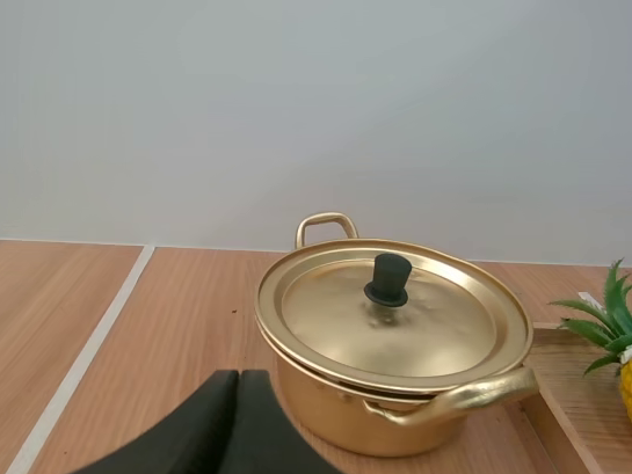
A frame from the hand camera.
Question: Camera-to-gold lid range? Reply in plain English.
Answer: The estimated depth of the gold lid from the camera is 264 mm.

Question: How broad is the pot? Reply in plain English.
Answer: The physical width of the pot comes out to 157 mm.

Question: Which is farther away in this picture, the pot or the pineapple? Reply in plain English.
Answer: Seen from the camera, of the pot and the pineapple the further one is the pineapple.

